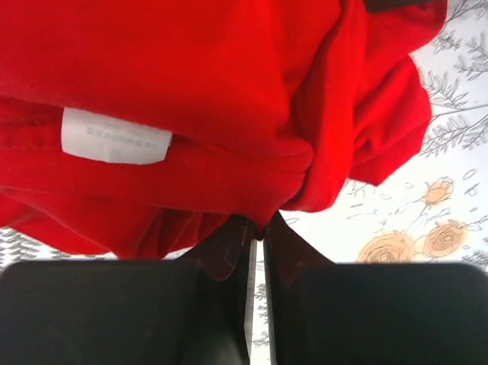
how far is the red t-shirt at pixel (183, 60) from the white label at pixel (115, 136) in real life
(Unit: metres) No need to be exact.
0.03m
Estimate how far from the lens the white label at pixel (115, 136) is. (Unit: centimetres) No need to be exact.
10cm
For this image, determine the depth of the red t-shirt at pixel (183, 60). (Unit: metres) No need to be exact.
0.10m
